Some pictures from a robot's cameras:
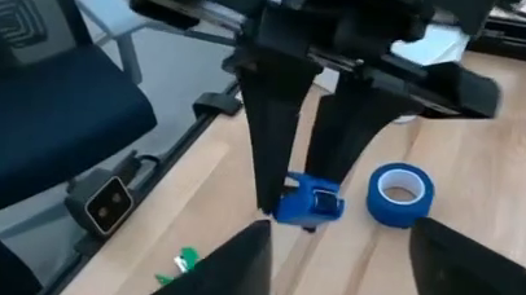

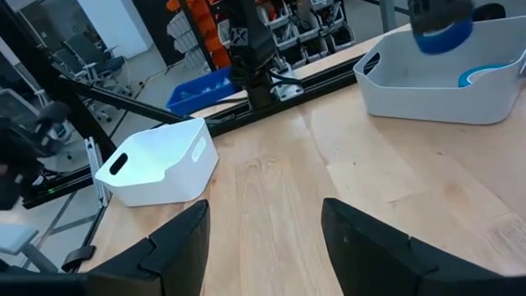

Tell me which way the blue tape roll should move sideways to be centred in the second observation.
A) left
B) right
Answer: A
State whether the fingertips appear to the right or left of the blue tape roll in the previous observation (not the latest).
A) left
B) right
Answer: A
